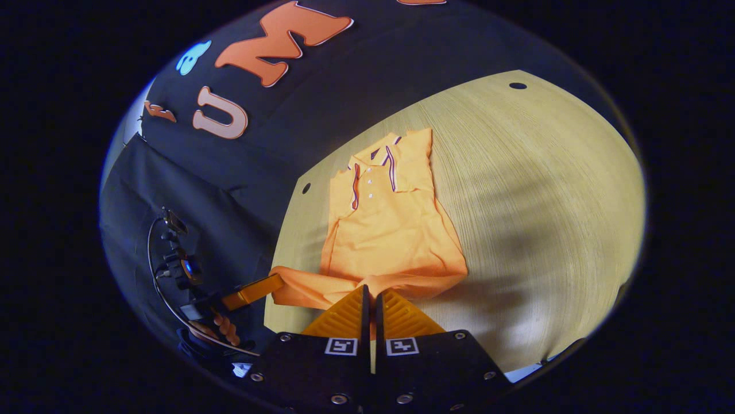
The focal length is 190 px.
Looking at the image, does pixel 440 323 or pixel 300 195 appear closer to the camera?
pixel 440 323

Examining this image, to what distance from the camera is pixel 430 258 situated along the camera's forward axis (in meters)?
0.237

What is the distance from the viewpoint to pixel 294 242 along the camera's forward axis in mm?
560

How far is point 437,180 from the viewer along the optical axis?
0.303 metres

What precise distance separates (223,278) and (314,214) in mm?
878

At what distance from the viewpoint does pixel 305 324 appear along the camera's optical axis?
12.82 inches

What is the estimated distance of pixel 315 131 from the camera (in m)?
0.611

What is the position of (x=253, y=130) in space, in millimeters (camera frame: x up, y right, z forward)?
(363, -455, 555)

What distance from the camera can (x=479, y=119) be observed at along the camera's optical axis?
29.5 centimetres

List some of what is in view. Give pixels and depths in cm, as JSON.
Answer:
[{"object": "shirt", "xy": [390, 229], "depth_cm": 31.0}]

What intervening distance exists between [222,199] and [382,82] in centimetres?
98.2

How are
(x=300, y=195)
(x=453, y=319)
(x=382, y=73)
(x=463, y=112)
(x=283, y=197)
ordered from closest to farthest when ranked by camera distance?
(x=453, y=319) → (x=463, y=112) → (x=382, y=73) → (x=300, y=195) → (x=283, y=197)

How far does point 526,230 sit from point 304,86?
658mm

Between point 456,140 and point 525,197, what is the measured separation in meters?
0.198

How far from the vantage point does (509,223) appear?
185 millimetres

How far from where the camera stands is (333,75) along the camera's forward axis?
0.391m

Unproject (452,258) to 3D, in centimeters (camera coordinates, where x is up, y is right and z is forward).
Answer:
(-7.0, 11.0, 21.7)

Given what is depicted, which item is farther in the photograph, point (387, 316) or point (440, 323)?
point (440, 323)
